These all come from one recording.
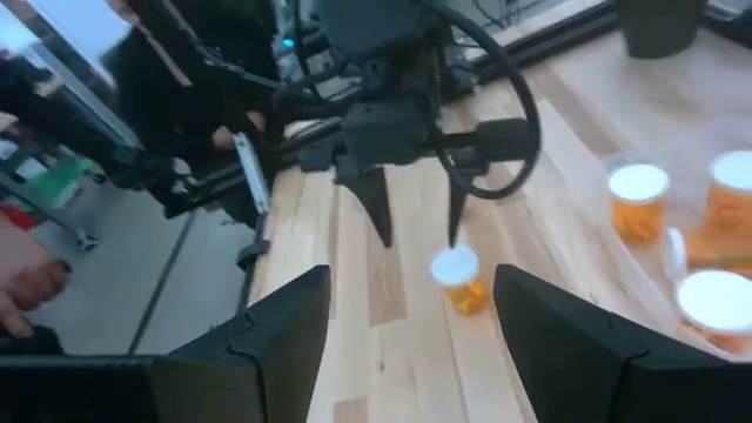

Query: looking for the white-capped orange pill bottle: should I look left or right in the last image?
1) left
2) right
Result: 2) right
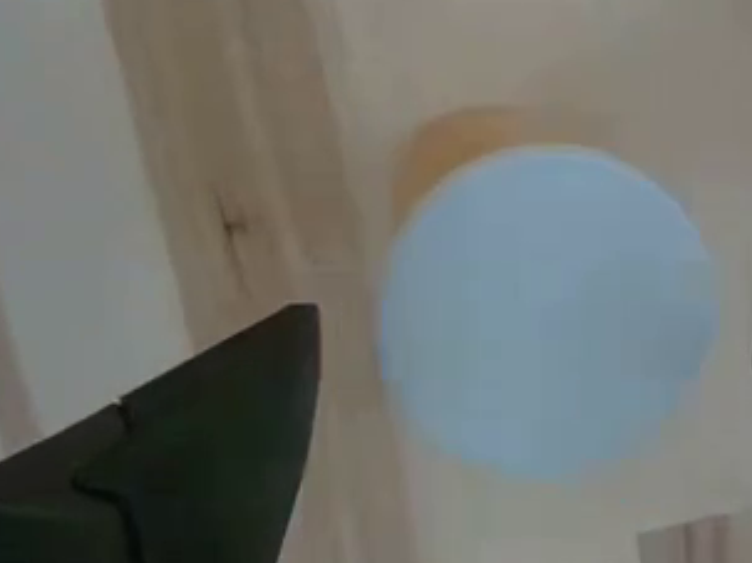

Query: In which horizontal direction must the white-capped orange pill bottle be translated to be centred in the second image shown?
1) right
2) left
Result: 2) left
